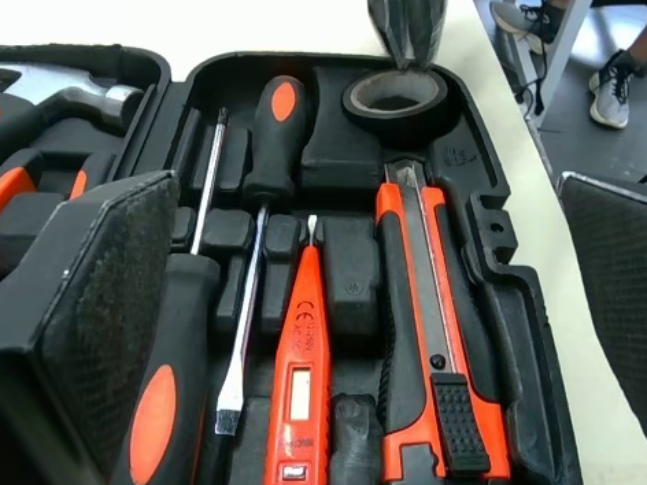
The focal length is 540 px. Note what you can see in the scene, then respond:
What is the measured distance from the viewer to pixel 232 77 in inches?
11.01

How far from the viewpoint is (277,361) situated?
17.1cm

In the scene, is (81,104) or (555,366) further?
(81,104)

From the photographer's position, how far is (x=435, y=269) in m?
0.192

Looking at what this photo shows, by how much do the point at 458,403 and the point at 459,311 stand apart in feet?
0.117

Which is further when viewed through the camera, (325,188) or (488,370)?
(325,188)

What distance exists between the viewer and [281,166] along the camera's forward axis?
22.4 centimetres

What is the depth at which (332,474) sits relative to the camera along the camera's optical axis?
0.150 meters

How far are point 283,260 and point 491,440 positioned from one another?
0.302 ft

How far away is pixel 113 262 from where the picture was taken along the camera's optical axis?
0.228ft

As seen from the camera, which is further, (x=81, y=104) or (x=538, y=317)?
(x=81, y=104)

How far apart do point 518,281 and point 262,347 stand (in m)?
0.092

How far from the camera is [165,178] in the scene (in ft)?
0.308

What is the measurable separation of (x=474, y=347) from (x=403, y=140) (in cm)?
11.0

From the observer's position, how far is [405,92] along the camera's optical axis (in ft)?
0.876

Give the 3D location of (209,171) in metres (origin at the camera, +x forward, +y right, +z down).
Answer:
(0.220, -0.046, -0.029)

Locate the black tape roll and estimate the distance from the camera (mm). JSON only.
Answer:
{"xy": [439, 121], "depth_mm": 254}

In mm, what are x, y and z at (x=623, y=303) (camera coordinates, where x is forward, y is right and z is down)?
(77, 44, 9)
